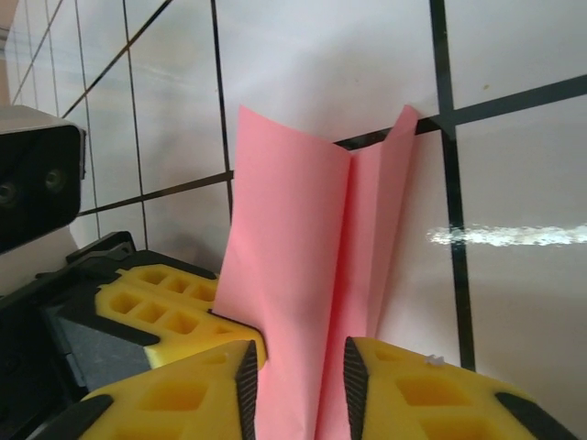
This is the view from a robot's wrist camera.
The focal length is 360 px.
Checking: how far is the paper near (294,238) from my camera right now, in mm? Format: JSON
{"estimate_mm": 108}
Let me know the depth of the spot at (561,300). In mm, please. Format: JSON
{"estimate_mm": 78}
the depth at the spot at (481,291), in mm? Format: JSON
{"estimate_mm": 90}
